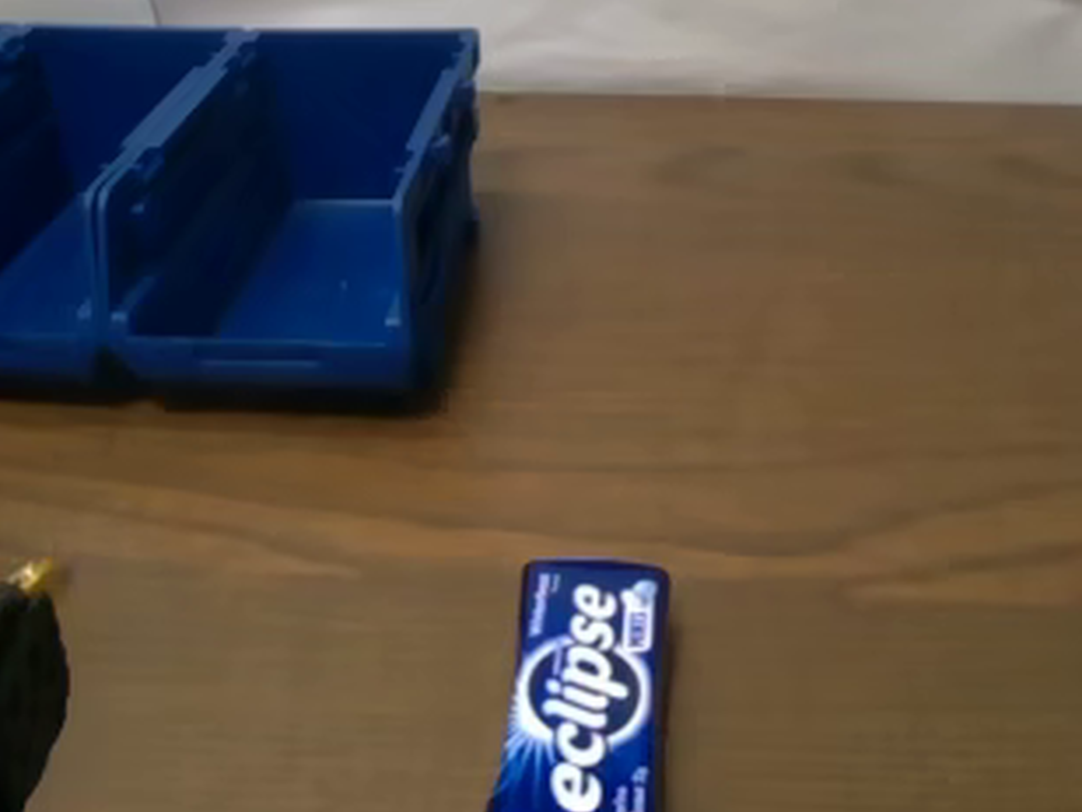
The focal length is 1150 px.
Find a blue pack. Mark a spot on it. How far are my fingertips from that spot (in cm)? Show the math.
Where the fingertips would meet: at (609, 598), depth ≈ 9.9 cm
Blue pack: at (579, 810), depth ≈ 23.1 cm
Forward = object depth − fingertip depth = 23.1 − 9.9 = 13.2 cm
Right of the fingertips ≈ -0.6 cm
Down from the fingertips ≈ 8.3 cm
Total distance = √(forward² + right² + down²) = √(13.2² + (-0.6)² + 8.3²) = 15.6 cm
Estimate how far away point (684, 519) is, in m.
0.348
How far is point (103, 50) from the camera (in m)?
0.486
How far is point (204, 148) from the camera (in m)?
0.417
